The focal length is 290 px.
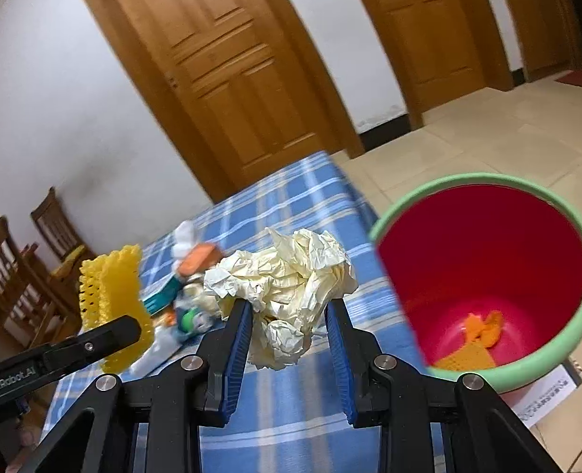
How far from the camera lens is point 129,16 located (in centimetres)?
122.4

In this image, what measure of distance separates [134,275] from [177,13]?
186.9cm

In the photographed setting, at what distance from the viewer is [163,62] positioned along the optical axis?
145.4 centimetres

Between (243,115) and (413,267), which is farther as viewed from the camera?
(243,115)

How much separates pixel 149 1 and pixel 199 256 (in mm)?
1871

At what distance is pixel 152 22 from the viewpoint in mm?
1287

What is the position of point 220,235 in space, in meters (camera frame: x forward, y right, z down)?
(0.435, -0.106, -0.002)

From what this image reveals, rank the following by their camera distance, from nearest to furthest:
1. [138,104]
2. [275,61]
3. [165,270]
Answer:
1. [165,270]
2. [138,104]
3. [275,61]

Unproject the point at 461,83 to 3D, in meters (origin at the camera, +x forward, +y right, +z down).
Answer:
(1.647, 1.245, -1.107)

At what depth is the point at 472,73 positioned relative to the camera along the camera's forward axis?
5.250 ft

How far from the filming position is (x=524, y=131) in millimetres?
1093

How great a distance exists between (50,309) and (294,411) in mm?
1281

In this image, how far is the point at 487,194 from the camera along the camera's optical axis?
0.279 m

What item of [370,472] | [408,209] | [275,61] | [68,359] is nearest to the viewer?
[68,359]

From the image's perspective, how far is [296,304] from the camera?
114 mm

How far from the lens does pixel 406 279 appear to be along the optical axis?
1.148ft

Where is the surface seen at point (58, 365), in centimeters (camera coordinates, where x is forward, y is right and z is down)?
(8.8, -10.2, 5.7)

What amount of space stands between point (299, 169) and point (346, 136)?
1.287 metres

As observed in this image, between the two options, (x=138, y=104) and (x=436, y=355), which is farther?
(x=138, y=104)

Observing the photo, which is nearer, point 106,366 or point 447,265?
point 106,366

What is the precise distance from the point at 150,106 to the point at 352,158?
1.238m

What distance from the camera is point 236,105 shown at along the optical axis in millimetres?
1676

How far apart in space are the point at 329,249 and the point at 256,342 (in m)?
0.051
